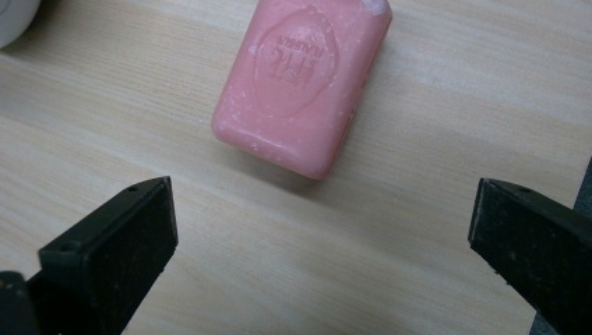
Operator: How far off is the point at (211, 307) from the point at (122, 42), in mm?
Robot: Approximately 151 mm.
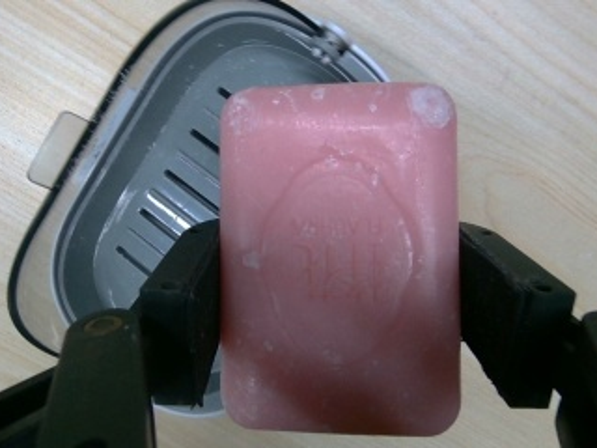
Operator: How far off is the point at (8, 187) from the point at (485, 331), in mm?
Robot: Approximately 184 mm.
